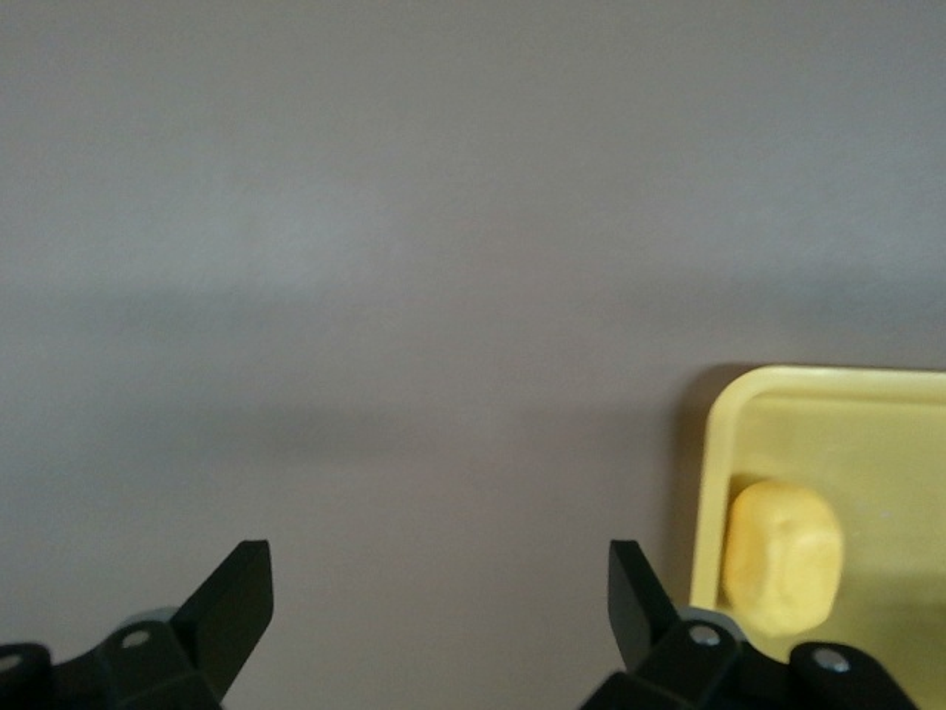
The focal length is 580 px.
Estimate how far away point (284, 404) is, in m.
0.391
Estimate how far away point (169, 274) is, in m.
0.388
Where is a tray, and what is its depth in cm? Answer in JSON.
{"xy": [866, 420], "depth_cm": 35.3}
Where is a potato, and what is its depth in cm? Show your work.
Pixel: (782, 556)
Endpoints: (770, 638), (794, 485)
Span in the image = √((794 − 770)² + (638 − 485)²) = 155 px
Real span ≈ 9.3 cm
Depth = focal length × real span / span in the image = 580 × 9.3 / 155 = 34.8 cm
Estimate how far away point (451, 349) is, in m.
0.372
